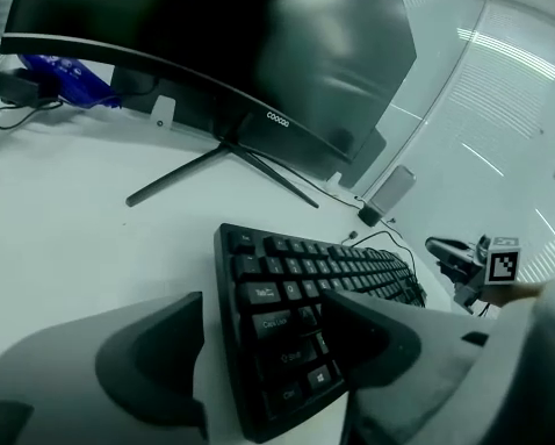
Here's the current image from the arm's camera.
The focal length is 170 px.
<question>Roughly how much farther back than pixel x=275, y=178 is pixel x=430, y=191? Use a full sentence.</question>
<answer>From the viewpoint, pixel x=430, y=191 is farther than pixel x=275, y=178 by approximately 12.1in.</answer>
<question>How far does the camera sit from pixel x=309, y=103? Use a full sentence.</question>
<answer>The distance from the camera to pixel x=309, y=103 comes out to 9.1in.</answer>
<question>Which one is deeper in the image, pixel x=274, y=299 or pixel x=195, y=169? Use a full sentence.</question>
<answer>Of pixel x=195, y=169 and pixel x=274, y=299, the more remote from the camera is pixel x=195, y=169.</answer>
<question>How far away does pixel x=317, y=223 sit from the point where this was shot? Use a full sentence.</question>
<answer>Seen from the camera, pixel x=317, y=223 lies at a depth of 12.7in.</answer>
